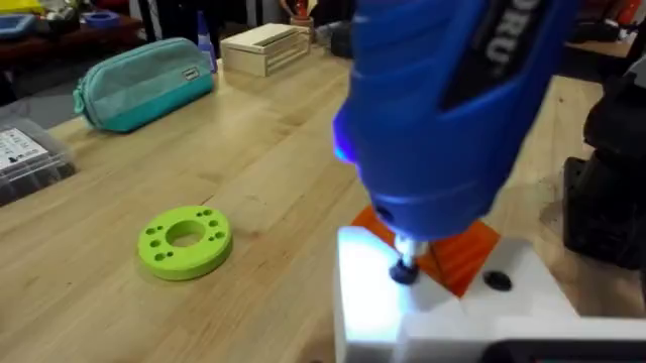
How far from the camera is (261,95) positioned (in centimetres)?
68.3

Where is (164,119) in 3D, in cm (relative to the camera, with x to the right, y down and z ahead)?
(-25.2, -10.6, 59.4)

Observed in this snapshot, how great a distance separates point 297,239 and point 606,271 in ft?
1.038

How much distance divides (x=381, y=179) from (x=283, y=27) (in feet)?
2.742

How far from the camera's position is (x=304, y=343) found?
0.984 ft

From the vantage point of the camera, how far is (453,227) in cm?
11.9

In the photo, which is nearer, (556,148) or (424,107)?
(424,107)

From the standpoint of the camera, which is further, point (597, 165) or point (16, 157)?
point (16, 157)

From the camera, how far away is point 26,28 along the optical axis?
1202mm

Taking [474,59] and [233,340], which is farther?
[233,340]

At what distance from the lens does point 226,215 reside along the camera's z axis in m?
0.419

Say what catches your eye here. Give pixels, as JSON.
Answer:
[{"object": "green ring", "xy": [186, 240]}, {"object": "white holder", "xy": [443, 313]}]

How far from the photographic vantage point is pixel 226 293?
335 millimetres

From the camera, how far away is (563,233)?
41.2cm

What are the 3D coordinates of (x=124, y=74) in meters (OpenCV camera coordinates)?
(-0.290, -0.165, 0.545)

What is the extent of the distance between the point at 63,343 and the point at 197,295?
0.344ft

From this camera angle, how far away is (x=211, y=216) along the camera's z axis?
387 millimetres

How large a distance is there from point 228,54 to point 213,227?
509 millimetres
